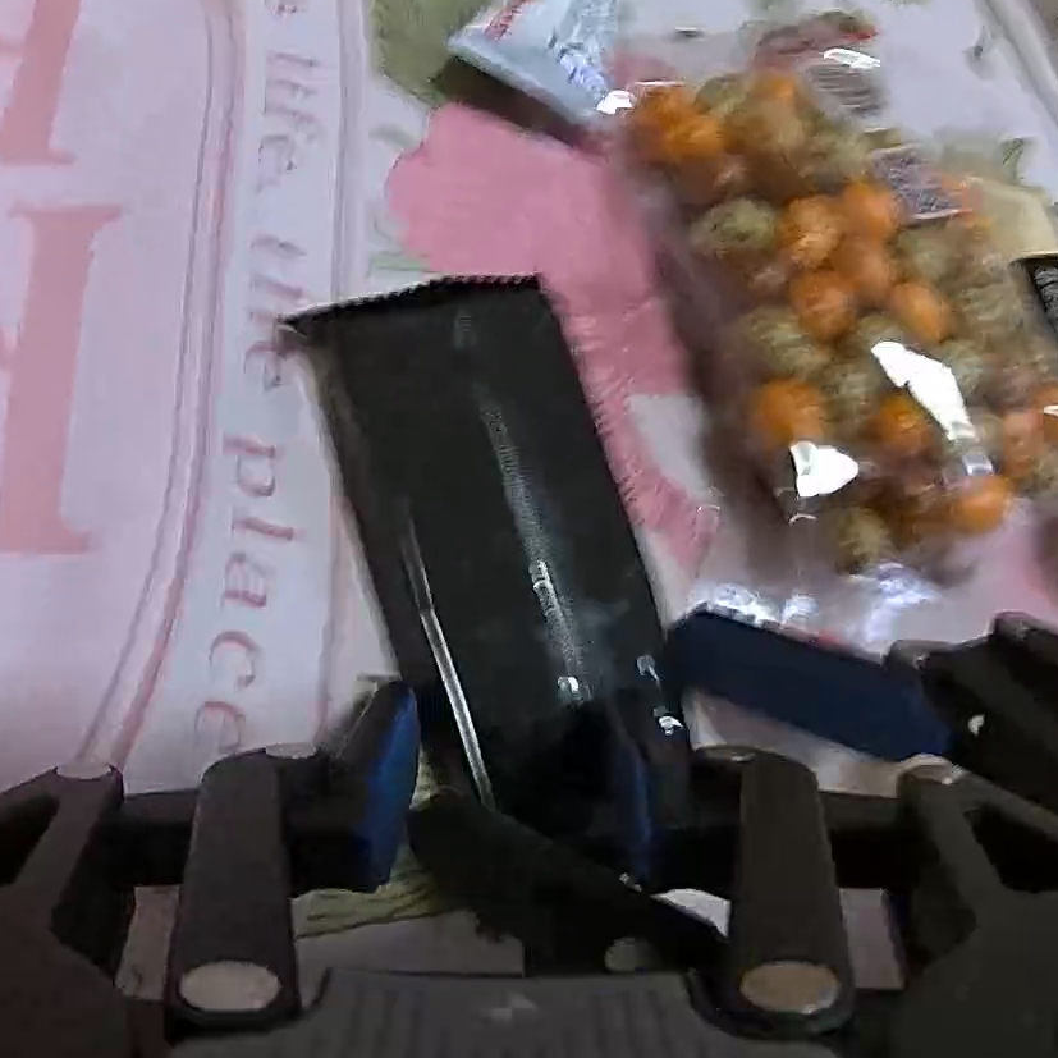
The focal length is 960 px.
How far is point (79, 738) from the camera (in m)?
0.143
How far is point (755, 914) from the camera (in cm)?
6.9
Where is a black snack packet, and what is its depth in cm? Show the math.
Pixel: (502, 555)
Opposite edges: (385, 624), (636, 543)
Apparent span = √((636 − 385)² + (624 − 543)²) = 264 px
Actual span ≈ 5.1 cm
Depth = focal length × actual span ÷ apparent span = 960 × 5.1 ÷ 264 = 18.5 cm
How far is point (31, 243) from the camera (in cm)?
16.9
